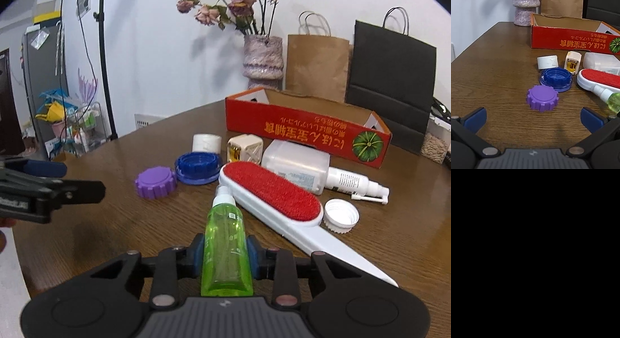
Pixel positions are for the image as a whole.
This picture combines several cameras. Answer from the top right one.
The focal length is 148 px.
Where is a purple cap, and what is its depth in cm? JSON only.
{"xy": [542, 98], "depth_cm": 23.1}
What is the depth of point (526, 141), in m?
0.18
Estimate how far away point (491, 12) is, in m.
0.75
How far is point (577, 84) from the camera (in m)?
0.29
